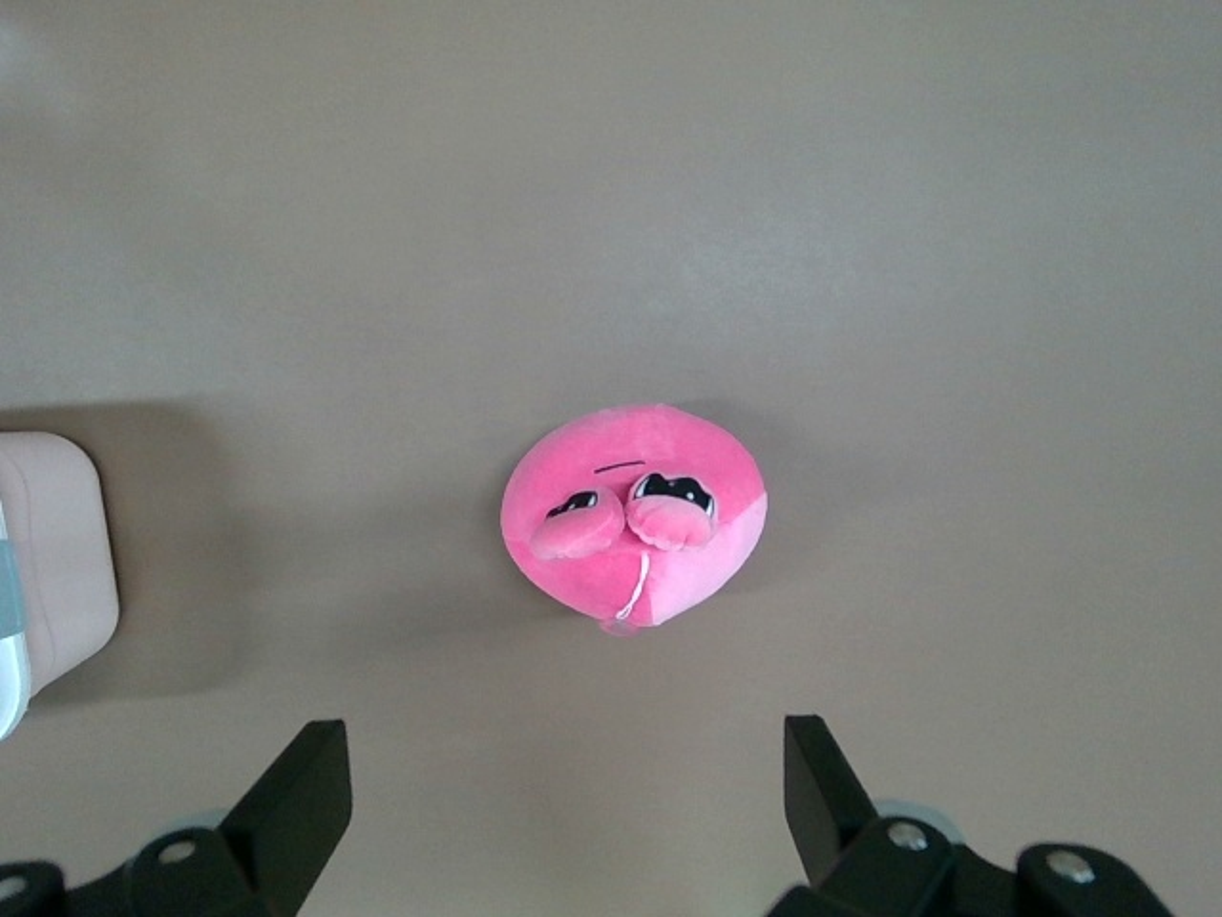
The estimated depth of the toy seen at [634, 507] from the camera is 43.7 centimeters.
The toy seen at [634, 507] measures 16.6 centimeters across.
